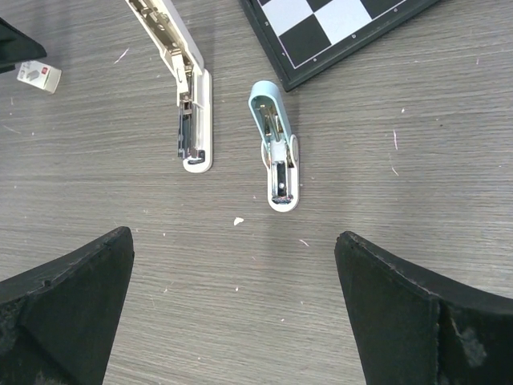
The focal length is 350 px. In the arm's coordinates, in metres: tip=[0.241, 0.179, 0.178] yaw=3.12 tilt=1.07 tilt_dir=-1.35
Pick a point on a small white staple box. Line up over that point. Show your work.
Small white staple box: at (38, 74)
Spot straight below the gripper: (310, 243)
Error right in the picture ≈ -0.332 m
Error up in the picture ≈ 0.211 m
Picture right, in the arm's axes = (cos(yaw), sin(yaw)) = (cos(3.12), sin(3.12)) = (-1.000, 0.022)
Picture up, in the arm's axes = (-sin(yaw), cos(yaw)) = (-0.022, -1.000)
Move = error right × picture right + error up × picture up = -0.332 × (-1.000, 0.022) + 0.211 × (-0.022, -1.000) = (0.327, -0.218) m
New position = tip + move = (0.241, 0.179) + (0.327, -0.218) = (0.568, -0.039) m
Length of the move = √(0.327² + (-0.218)²) = 0.393 m
Already lined up (within 0.02 m)? 0.393 ≥ 0.02, so no
